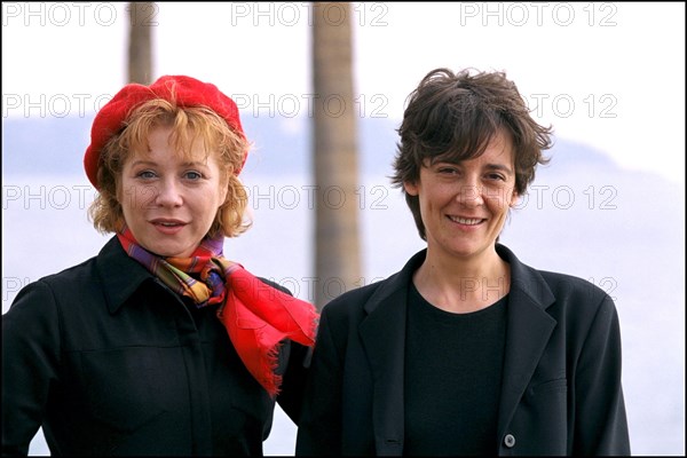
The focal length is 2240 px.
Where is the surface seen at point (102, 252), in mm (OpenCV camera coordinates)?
(-665, 65, 6185)

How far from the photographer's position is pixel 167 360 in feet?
19.3

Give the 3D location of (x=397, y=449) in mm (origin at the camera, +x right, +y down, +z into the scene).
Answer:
(136, 550, 5596)

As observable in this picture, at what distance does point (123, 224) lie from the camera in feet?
20.5

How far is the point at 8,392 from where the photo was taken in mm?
5544

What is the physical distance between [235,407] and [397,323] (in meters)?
0.49

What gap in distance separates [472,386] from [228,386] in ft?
2.32

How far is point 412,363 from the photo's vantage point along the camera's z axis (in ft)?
19.1

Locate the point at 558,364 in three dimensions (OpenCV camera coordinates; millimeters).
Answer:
(545, 345, 5694)

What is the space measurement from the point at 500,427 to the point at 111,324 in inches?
43.1

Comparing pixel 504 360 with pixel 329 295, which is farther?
pixel 329 295

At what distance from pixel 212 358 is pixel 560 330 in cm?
95

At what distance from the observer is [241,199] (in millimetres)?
6500

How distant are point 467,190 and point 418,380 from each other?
0.51 metres

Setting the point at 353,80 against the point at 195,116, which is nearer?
the point at 195,116

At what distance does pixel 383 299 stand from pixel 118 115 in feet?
2.88

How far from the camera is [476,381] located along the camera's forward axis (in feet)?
18.7

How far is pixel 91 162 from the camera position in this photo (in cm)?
628

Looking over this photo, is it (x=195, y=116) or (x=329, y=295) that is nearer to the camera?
(x=195, y=116)

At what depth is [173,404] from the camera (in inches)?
227

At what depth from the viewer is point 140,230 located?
238 inches
